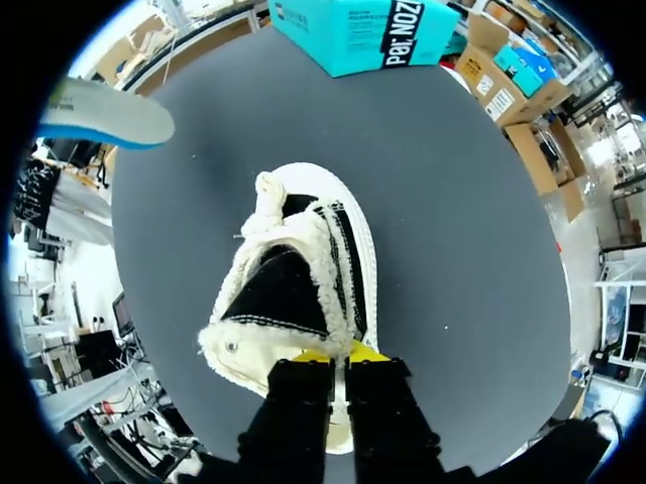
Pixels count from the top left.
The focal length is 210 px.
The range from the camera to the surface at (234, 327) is 7.9 centimetres.
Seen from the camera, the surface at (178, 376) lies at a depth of 20.2 centimetres.
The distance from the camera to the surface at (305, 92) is 23.4 centimetres.
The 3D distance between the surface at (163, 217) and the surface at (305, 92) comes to 26.8 centimetres.
